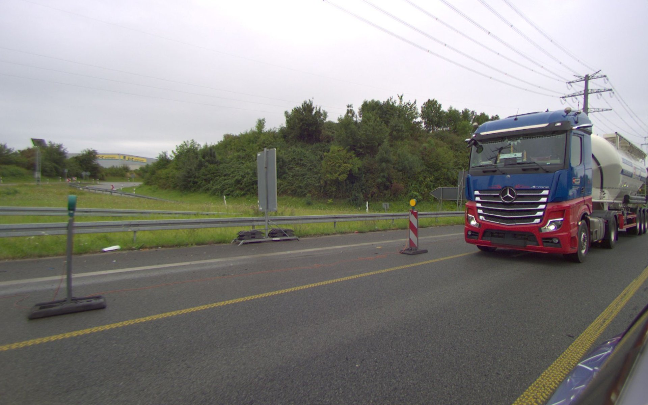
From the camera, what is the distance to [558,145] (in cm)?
856

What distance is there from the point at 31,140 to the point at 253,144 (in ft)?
91.2

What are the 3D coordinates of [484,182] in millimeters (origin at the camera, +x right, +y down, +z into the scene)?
(4364, -417, 8857)

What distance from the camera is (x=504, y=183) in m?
8.46

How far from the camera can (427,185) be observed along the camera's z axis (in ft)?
135

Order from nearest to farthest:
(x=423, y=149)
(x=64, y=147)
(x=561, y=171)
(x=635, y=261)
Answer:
1. (x=561, y=171)
2. (x=635, y=261)
3. (x=423, y=149)
4. (x=64, y=147)

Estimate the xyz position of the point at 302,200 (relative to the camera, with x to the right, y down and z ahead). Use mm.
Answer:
(-2072, 175, 40426)

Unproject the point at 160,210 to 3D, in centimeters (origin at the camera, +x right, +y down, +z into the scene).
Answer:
(-865, 60, 1824)

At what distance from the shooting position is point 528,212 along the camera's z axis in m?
8.12

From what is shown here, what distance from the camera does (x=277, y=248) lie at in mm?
9659

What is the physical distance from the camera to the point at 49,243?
8.92 metres

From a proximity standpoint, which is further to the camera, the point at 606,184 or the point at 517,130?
the point at 606,184

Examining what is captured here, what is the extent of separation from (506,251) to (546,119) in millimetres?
3568

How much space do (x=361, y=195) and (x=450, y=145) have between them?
18.4m

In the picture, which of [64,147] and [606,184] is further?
[64,147]

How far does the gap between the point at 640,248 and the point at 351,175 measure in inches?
1294

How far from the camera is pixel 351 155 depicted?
134 ft

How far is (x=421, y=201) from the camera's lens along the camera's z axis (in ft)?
131

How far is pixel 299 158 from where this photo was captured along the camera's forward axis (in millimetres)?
46655

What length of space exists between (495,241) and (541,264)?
1.21 m

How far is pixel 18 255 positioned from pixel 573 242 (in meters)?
13.1

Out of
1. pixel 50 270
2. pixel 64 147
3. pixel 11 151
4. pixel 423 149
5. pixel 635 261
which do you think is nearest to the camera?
pixel 50 270

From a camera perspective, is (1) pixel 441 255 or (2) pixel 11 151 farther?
(2) pixel 11 151
